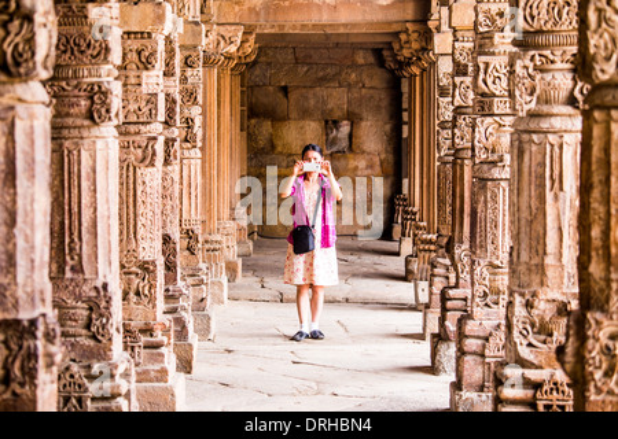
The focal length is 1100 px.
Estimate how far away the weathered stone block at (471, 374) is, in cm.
713.3
